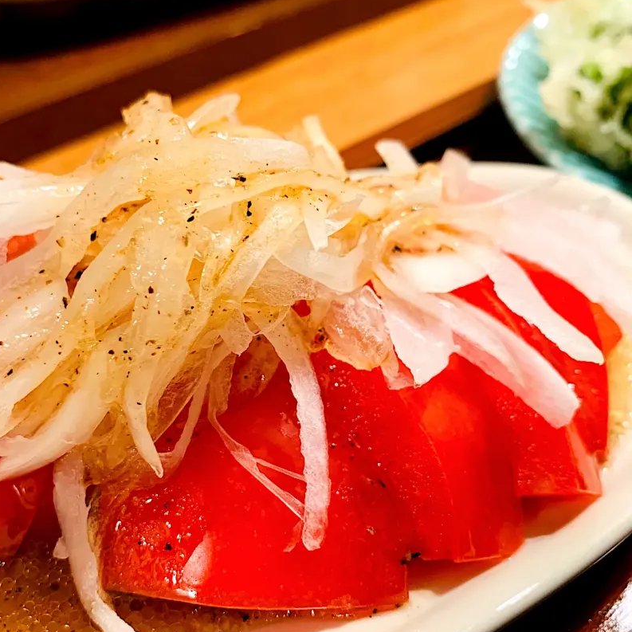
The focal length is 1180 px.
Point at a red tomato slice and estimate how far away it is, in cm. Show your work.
Pixel: (253, 526)
Opposite edges: (98, 519), (406, 535)
Apparent size = √((406 − 98)² + (535 − 519)²) = 308 px
Actual size ≈ 4.9 cm
Depth = focal length × actual size ÷ apparent size = 1180 × 4.9 ÷ 308 = 18.8 cm
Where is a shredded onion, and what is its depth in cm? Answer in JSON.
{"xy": [92, 579], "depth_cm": 18.6}
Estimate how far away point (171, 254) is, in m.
0.188
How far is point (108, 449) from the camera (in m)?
0.193
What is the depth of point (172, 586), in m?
0.182
